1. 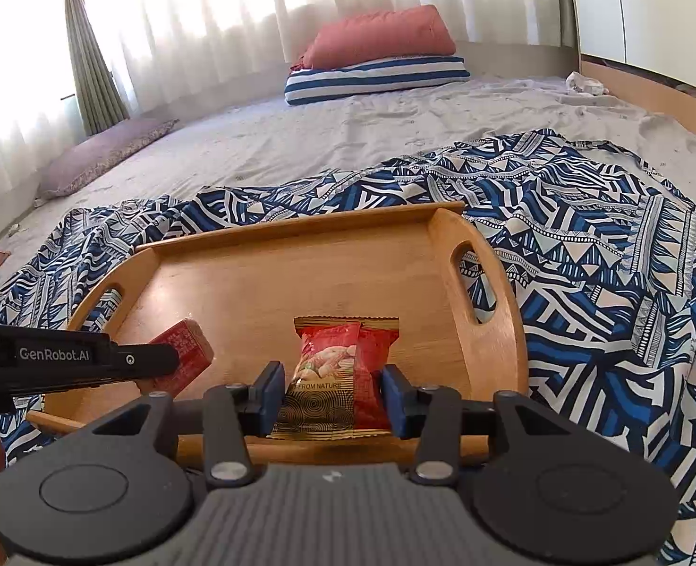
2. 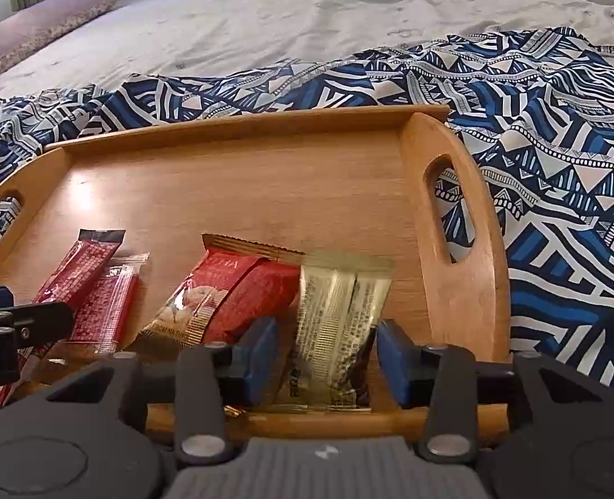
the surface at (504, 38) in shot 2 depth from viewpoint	44.8 centimeters
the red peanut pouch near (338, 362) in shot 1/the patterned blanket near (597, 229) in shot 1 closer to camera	The red peanut pouch
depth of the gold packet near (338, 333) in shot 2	17.3 centimeters
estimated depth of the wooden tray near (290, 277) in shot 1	30.6 centimeters
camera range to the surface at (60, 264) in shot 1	46.2 centimeters
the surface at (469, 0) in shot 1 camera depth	107.8 centimeters
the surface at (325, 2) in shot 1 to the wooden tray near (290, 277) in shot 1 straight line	147.9 centimeters
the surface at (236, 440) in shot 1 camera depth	6.5 centimeters
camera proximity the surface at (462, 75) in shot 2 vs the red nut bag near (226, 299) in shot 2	The red nut bag near (226, 299) in shot 2
